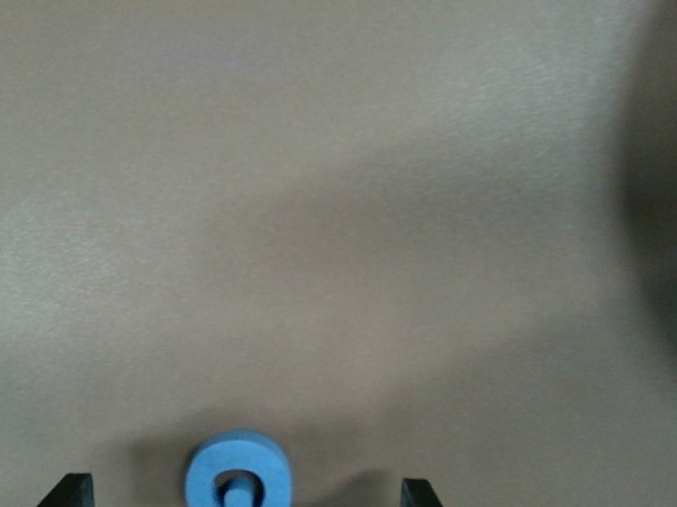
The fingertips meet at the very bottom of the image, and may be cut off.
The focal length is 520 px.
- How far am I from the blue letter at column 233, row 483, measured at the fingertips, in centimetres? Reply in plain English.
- Straight-line range from the fingertips to the blue letter at column 233, row 483: 1.1cm.
